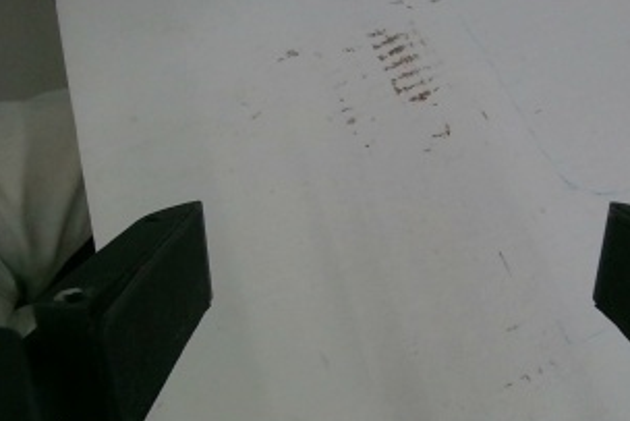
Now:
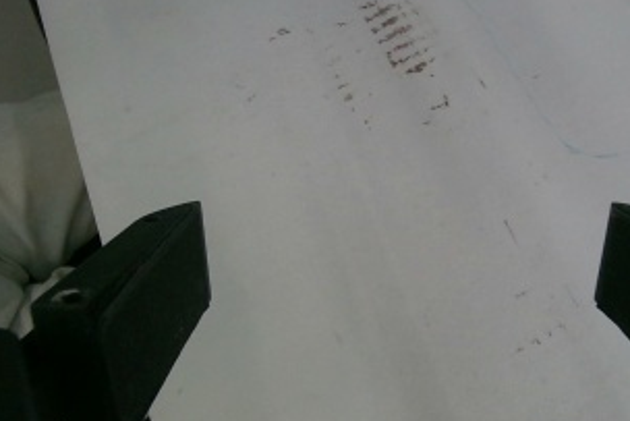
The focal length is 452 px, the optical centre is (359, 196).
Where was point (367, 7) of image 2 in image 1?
[376, 35]
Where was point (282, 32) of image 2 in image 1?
[291, 53]
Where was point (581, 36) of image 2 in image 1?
[584, 75]
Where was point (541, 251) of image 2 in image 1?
[535, 286]
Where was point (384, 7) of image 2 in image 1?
[392, 36]
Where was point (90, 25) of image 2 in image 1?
[104, 35]
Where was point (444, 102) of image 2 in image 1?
[446, 131]
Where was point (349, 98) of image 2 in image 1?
[352, 121]
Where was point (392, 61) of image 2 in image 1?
[397, 88]
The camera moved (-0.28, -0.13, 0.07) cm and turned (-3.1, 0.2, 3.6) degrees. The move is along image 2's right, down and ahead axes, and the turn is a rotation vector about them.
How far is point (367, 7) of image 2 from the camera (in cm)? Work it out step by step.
Same point in image 1: (376, 35)
Lens distortion: small
Without the rotation = (376, 35) rotated by (3.1, -0.2, -3.6) degrees = (364, 6)
Shift in x = 364 − 367 = -3 px, too small to triangulate
Estimated depth ≈ 34.1 cm
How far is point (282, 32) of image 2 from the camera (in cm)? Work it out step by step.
Same point in image 1: (291, 53)
Lens distortion: small
Without the rotation = (291, 53) rotated by (3.1, -0.2, -3.6) degrees = (278, 30)
Shift in x = 278 − 282 = -4 px, too small to triangulate
Estimated depth ≈ 33.4 cm
